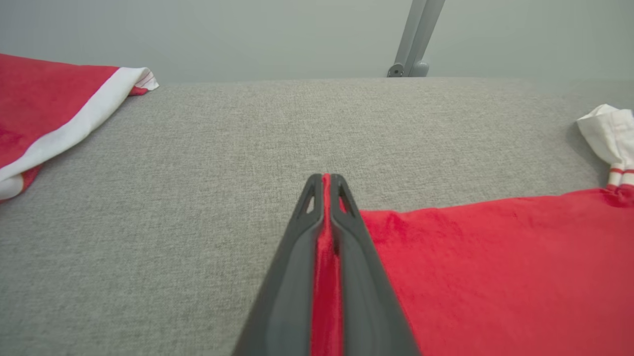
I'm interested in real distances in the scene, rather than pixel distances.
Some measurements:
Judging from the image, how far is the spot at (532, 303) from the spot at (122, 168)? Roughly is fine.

It comes to 26 centimeters.

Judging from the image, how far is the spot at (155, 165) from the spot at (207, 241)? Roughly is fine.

It comes to 8 centimeters.

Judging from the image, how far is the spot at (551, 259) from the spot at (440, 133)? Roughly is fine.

It comes to 11 centimeters.

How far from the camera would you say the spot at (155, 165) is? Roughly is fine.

Approximately 17 centimeters.

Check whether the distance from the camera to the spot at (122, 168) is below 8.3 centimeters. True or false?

False.

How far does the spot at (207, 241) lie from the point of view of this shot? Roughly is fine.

Depth: 14 centimeters.

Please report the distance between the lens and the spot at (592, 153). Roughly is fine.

It's 21 centimeters away.

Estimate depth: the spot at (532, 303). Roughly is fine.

Approximately 13 centimeters.

